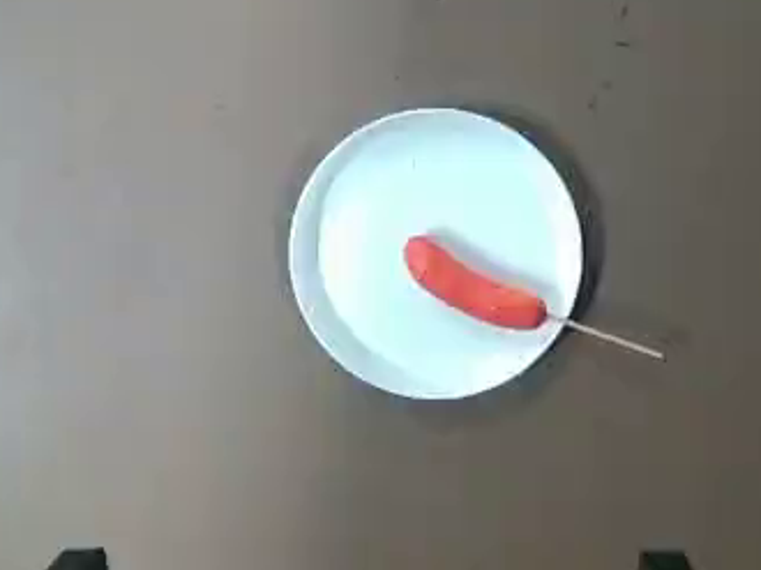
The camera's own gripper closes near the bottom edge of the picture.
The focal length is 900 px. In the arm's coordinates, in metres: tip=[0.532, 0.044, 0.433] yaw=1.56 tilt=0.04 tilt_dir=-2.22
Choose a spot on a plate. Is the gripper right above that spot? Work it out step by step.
Plate: at (360, 324)
Where the gripper would land: (440, 275)
Error right in the picture: about -0.053 m
Error up in the picture: about -0.035 m
Picture right, in the arm's axes = (cos(yaw), sin(yaw)) = (cos(1.56), sin(1.56)) = (0.011, 1.000)
Picture up, in the arm's axes = (-sin(yaw), cos(yaw)) = (-1.000, 0.011)
Move = error right * picture right + error up * picture up = -0.053 * (0.011, 1.000) + (-0.035) * (-1.000, 0.011) = (0.034, -0.053) m
Goal = tip + move = (0.532, 0.044) + (0.034, -0.053) = (0.566, -0.009) m
Length of the move = sqrt(0.034^2 + (-0.053)^2) = 0.063 m
Lined up (within 0.02 m)? 0.063 >= 0.02, so no
